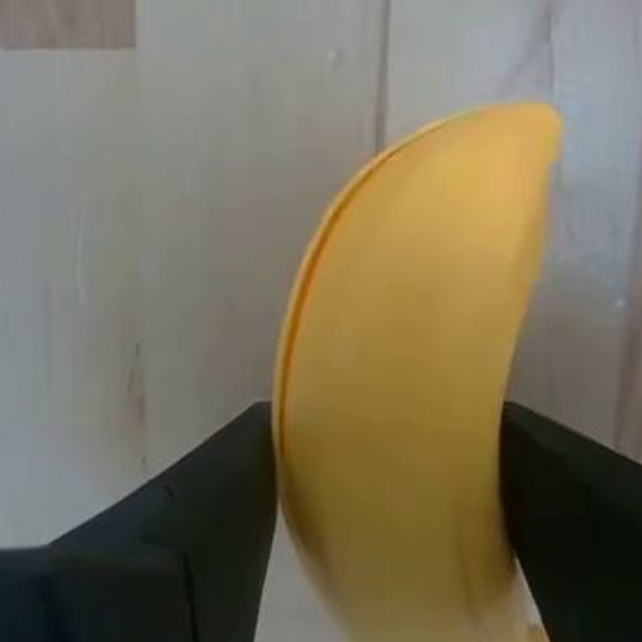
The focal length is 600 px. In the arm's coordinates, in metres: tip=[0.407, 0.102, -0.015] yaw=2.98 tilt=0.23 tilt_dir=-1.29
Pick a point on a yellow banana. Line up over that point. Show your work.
Yellow banana: at (411, 317)
Spot straight below the gripper: (387, 421)
Gap right in the picture ≈ 0.004 m
Gap up in the picture ≈ 0.022 m
Picture right, in the arm's axes = (cos(yaw), sin(yaw)) = (cos(2.98), sin(2.98)) = (-0.987, 0.161)
Picture up, in the arm's axes = (-sin(yaw), cos(yaw)) = (-0.161, -0.987)
Move = gap right · picture right + gap up · picture up = 0.004 · (-0.987, 0.161) + 0.022 · (-0.161, -0.987) = (-0.007, -0.021) m
Target = tip + move = (0.407, 0.102) + (-0.007, -0.021) = (0.400, 0.081) m
Length of the move = √((-0.007)² + (-0.021)²) = 0.022 m
Already lined up (within 0.02 m)? 0.022 ≥ 0.02, so no
